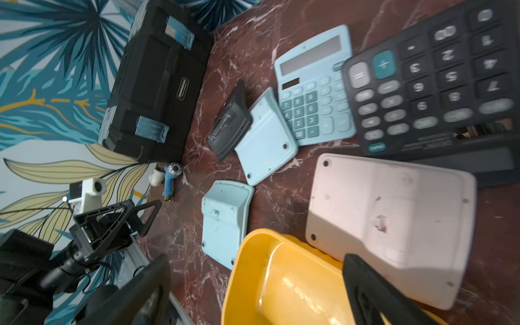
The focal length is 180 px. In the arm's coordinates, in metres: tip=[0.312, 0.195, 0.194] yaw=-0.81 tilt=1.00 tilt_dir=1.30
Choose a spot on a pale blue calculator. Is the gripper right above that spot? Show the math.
Pale blue calculator: at (315, 107)
Spot straight below the gripper: (342, 246)
Error right in the picture: about -0.012 m
Error up in the picture: about 0.179 m
Picture right, in the arm's axes = (cos(yaw), sin(yaw)) = (cos(-0.81), sin(-0.81)) = (0.689, -0.724)
Picture up, in the arm's axes = (-sin(yaw), cos(yaw)) = (0.724, 0.689)
Move = error right * picture right + error up * picture up = -0.012 * (0.689, -0.724) + 0.179 * (0.724, 0.689) = (0.121, 0.132) m
New position = tip + move = (0.312, 0.195) + (0.121, 0.132) = (0.433, 0.327) m
Distance to move = sqrt(0.121^2 + 0.132^2) = 0.179 m
Lined up (within 0.02 m)? 0.179 >= 0.02, so no
